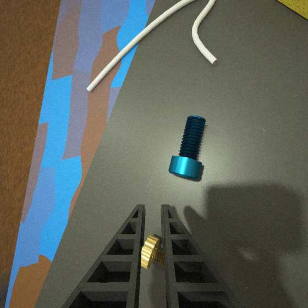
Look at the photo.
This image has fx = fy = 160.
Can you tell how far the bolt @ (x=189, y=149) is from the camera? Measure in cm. 15.9
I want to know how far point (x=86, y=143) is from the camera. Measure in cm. 23.2
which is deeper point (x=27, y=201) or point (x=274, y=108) point (x=27, y=201)
